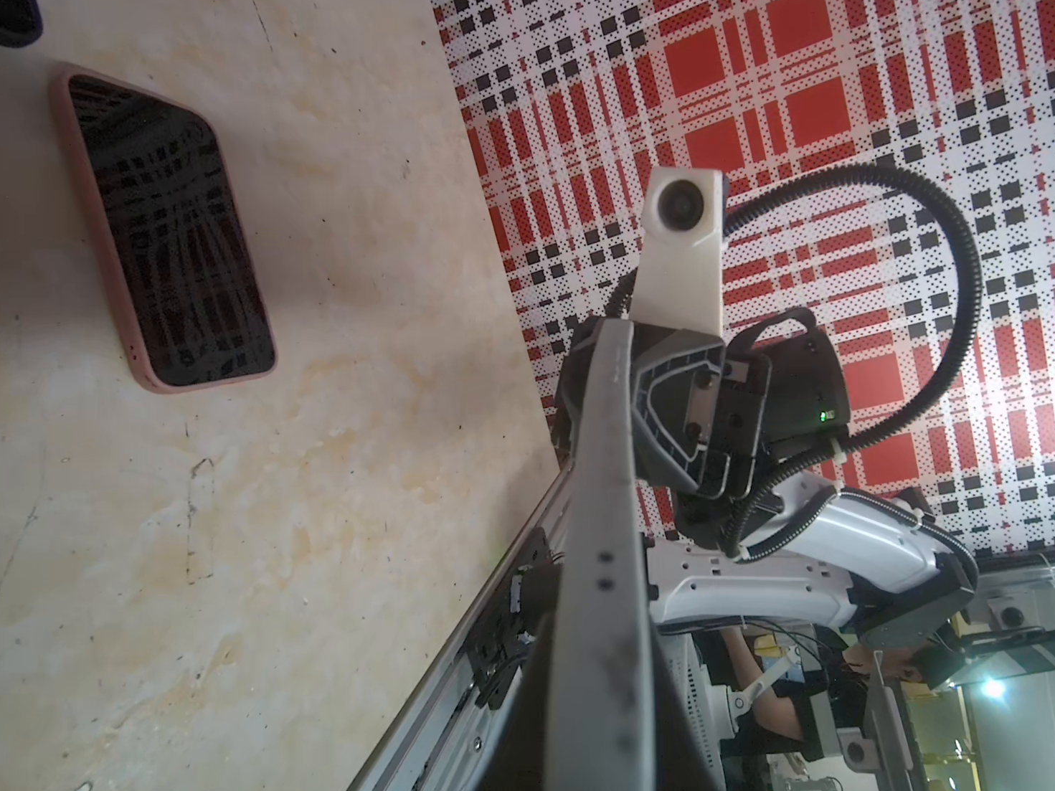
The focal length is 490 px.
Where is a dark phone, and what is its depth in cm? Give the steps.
Pixel: (154, 181)
Edge pixels: (96, 243), (234, 204)
Size in pixels = √((234 - 96)² + (243 - 204)²) = 143 px
Actual size ≈ 7.4 cm
Depth = focal length × actual size / size in pixels = 490 × 7.4 / 143 = 25.4 cm
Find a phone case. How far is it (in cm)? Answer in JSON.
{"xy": [63, 112], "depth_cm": 22.3}
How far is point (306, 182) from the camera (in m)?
0.369
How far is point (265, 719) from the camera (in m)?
0.253
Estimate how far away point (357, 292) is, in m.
0.397
